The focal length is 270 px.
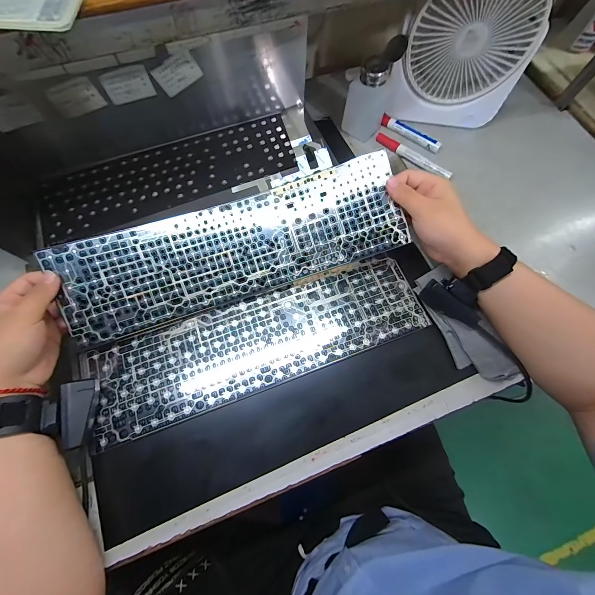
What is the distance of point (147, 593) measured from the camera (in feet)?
1.423

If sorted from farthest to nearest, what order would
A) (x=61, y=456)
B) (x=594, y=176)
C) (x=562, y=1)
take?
(x=562, y=1)
(x=594, y=176)
(x=61, y=456)

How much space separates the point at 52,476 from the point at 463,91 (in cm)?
73.4

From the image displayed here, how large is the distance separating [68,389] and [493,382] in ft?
1.637

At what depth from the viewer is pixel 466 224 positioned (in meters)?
0.317

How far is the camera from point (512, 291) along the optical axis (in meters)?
0.311

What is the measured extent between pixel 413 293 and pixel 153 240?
346mm

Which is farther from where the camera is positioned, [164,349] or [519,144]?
[519,144]

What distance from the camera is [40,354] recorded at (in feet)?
0.966

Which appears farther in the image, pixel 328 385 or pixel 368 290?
pixel 368 290

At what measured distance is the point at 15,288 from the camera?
0.294m

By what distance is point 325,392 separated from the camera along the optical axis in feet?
1.082

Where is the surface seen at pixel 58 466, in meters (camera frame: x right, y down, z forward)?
(-0.240, 0.170, 0.275)

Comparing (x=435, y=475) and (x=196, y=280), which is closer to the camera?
(x=196, y=280)

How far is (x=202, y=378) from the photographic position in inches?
13.14

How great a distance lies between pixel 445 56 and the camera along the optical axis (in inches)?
15.89

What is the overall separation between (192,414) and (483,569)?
0.363 metres

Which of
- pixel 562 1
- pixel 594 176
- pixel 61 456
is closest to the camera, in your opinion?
pixel 61 456

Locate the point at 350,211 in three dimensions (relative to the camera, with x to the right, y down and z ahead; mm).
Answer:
(68, -110, 350)

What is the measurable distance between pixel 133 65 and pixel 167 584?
0.782 m

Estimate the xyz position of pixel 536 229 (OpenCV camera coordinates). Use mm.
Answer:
(395, -113, 452)

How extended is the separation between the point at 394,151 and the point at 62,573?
656 millimetres

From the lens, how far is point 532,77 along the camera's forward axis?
1.825 ft
